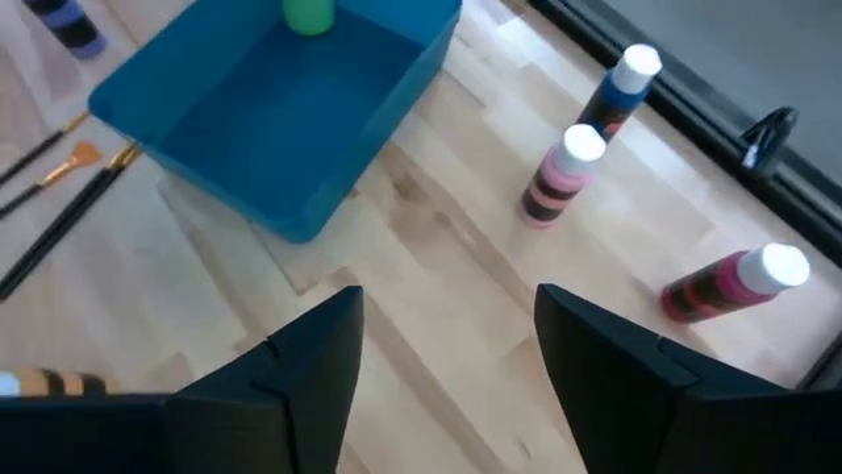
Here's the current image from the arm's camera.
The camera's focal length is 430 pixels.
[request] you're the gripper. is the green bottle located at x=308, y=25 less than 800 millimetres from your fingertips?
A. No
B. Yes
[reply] B
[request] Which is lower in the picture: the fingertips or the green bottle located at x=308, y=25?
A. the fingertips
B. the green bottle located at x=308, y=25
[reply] A
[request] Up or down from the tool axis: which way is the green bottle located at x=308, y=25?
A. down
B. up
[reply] B
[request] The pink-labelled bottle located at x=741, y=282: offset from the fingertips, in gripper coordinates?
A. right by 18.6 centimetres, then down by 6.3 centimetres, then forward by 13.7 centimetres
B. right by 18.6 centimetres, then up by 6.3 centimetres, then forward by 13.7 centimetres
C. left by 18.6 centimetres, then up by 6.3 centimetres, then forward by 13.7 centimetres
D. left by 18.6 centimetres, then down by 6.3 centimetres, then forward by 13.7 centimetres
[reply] A
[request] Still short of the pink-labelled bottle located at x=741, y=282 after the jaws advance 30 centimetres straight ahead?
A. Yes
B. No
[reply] B
